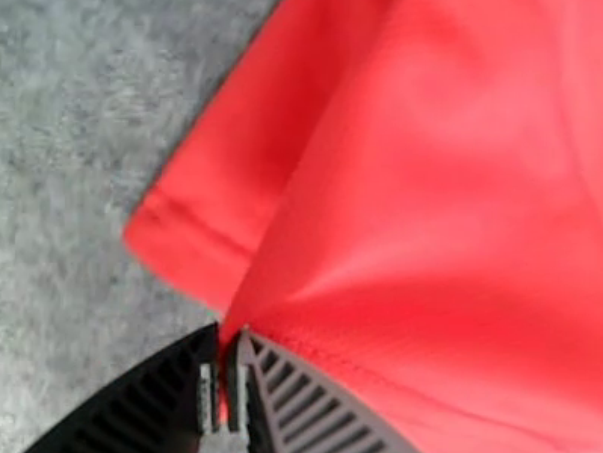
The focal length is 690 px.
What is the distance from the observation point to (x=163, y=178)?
0.549ft

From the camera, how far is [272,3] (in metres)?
0.156

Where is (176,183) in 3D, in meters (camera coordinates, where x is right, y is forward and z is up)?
(-0.031, 0.168, 0.011)

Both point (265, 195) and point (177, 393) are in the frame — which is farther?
point (265, 195)

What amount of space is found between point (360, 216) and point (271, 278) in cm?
2.4

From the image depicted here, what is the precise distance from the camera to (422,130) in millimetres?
151

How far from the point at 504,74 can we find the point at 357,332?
0.065 m

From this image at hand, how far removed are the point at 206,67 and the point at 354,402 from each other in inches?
3.52

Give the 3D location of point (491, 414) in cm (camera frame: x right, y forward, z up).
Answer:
(4.9, 18.1, -4.8)

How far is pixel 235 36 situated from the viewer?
0.158 m

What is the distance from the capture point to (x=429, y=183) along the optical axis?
156 mm

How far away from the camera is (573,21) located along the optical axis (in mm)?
152

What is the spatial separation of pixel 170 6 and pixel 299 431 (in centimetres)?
10.0

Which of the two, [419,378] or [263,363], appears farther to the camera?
[419,378]

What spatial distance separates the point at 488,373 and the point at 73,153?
11.4cm

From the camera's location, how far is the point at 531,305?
17.2 centimetres

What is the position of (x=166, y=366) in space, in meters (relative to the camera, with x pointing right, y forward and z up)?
(-0.023, 0.116, -0.024)

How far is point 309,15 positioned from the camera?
0.509 ft

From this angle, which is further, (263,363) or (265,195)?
(265,195)

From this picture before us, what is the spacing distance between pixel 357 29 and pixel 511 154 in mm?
45

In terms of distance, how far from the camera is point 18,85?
0.157m
